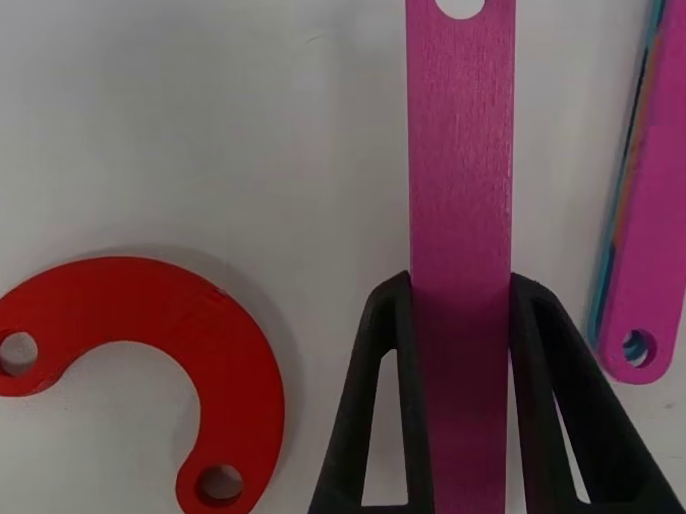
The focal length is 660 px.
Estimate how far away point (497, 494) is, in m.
0.13
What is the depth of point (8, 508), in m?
0.14
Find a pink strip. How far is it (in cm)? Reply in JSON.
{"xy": [461, 166], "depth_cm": 11.0}
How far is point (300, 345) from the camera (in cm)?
15.4
